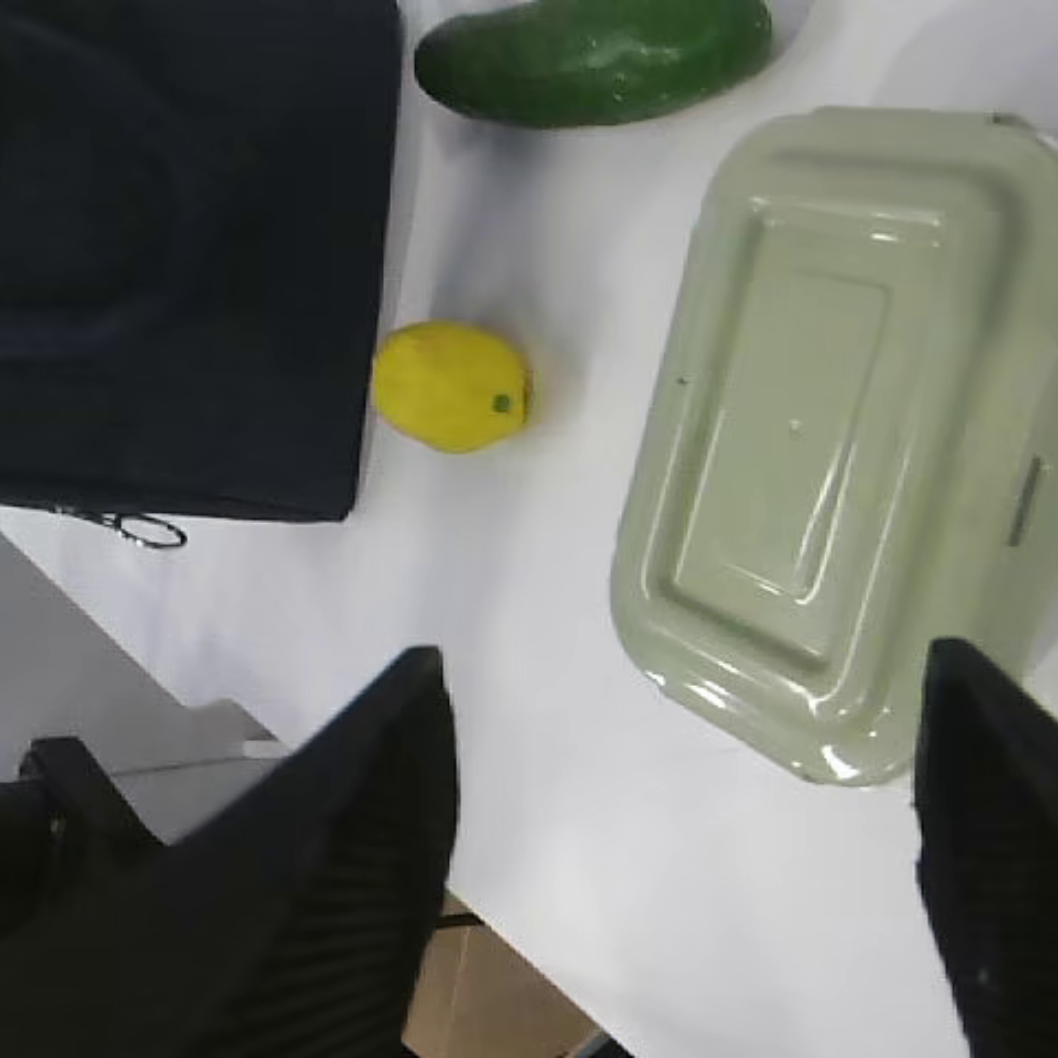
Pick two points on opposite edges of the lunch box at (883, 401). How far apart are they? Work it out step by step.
True size ≈ 14.7 cm
Edges: (791, 770), (955, 114)
Size in the image = √((955 - 791)² + (770 - 114)²) = 676 px
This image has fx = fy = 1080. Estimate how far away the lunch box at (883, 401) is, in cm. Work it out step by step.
Depth = focal length × true size / size in the image = 1080 × 14.7 / 676 = 23.5 cm
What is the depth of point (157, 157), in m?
0.38
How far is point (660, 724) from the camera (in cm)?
35.3
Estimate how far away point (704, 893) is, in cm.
33.6
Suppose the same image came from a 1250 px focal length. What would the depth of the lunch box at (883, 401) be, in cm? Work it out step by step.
Depth = focal length × true size / size in the image = 1250 × 14.7 / 676 = 27.2 cm
